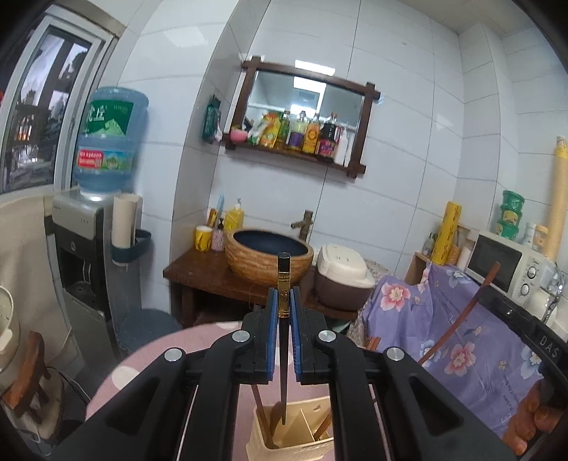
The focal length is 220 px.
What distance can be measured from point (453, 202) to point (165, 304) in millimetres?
1549

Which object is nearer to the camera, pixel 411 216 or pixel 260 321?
pixel 260 321

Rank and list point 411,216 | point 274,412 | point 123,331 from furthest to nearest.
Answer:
point 411,216 > point 123,331 > point 274,412

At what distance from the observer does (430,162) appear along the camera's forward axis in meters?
1.078

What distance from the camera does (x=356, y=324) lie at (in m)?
0.783

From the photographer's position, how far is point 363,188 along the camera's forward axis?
113.3 centimetres

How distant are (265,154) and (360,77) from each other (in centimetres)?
73.1

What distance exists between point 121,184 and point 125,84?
1.719 feet

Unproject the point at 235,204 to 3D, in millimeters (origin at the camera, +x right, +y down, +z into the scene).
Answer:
(-250, -137, 1113)

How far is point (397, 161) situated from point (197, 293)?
1226 millimetres

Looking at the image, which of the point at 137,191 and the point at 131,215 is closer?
the point at 131,215

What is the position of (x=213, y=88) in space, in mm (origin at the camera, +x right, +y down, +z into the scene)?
(-303, -618, 767)

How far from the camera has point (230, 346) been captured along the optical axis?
0.069 m

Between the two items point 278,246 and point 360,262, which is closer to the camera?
point 360,262

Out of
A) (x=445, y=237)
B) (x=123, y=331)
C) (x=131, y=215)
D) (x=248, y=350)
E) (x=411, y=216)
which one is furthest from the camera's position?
(x=411, y=216)

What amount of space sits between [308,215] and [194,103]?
738 mm

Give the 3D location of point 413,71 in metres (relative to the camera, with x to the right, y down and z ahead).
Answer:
(0.824, -1.028, 0.937)

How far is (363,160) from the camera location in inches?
43.23

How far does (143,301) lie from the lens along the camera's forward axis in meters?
0.870

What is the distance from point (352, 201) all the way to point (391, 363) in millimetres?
1165

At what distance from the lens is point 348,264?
2.431ft

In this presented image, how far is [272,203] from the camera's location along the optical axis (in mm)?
1160

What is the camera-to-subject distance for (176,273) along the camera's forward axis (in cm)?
75.9
